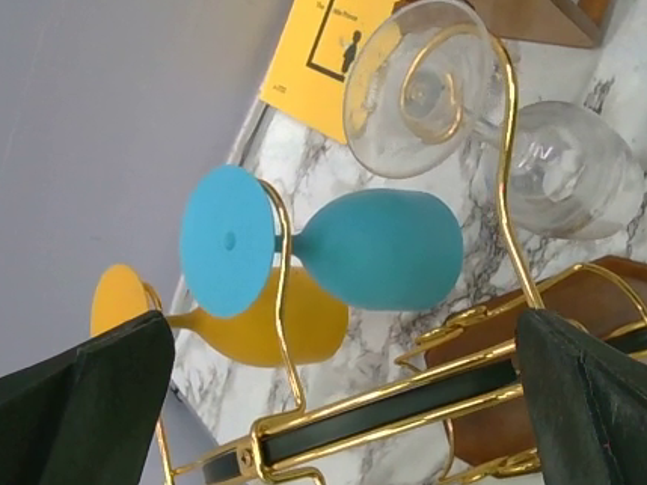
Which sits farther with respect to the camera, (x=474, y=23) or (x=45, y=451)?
(x=474, y=23)

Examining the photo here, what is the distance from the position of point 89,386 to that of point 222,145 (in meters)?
0.634

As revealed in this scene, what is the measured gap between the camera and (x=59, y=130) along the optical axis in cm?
59.2

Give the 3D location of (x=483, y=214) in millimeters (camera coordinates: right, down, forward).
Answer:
(136, -24, 495)

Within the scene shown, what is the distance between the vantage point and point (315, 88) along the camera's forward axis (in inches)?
24.26

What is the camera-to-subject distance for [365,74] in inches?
9.27

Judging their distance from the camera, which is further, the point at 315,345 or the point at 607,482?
the point at 315,345

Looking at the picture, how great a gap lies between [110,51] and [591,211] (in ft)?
1.547

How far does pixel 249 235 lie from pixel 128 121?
399mm

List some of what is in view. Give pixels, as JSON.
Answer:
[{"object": "blue glass", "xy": [370, 252]}, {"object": "wine glass rack", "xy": [382, 410]}]

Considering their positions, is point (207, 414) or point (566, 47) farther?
point (207, 414)

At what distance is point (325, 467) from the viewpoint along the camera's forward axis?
60.1 centimetres

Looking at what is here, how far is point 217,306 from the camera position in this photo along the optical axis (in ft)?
0.981

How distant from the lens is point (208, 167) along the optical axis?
0.725m

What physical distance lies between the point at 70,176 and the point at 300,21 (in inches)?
11.37

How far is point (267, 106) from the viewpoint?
0.689 meters

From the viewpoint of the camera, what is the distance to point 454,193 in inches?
20.32

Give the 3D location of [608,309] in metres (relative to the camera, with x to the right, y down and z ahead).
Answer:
(0.204, 0.048, 0.407)
